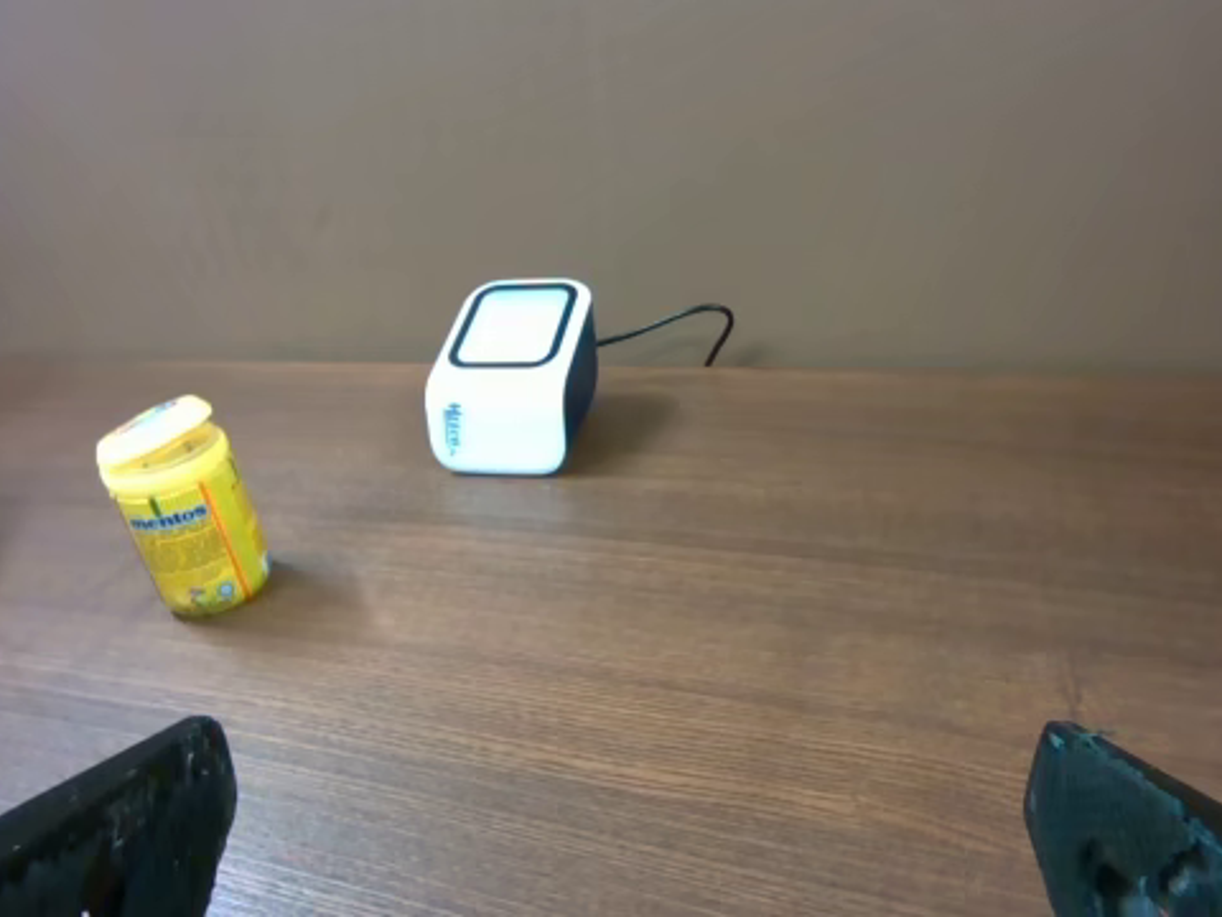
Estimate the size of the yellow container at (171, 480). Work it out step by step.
Actual size ≈ 10.2 cm
Endpoints: (142, 415), (236, 602)
Size in the image = √((236 − 142)² + (602 − 415)²) = 209 px
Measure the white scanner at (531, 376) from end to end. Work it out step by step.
Actual size ≈ 10.6 cm
Endpoints: (428, 376), (596, 376)
Size in the image = 596 − 428 = 168 px
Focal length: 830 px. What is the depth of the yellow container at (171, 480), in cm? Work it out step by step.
Distance = focal length × actual size ÷ size in the image = 830 × 10.2 ÷ 209 = 40.5 cm
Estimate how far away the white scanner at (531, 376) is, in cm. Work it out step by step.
Distance = focal length × actual size ÷ size in the image = 830 × 10.6 ÷ 168 = 52.4 cm
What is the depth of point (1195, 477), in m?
0.443
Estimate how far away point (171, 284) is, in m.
0.751
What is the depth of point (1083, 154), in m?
0.514
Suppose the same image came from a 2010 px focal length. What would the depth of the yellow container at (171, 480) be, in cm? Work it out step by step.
Distance = focal length × actual size ÷ size in the image = 2010 × 10.2 ÷ 209 = 98.1 cm
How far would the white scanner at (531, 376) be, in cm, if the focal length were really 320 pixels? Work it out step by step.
Distance = focal length × actual size ÷ size in the image = 320 × 10.6 ÷ 168 = 20.2 cm
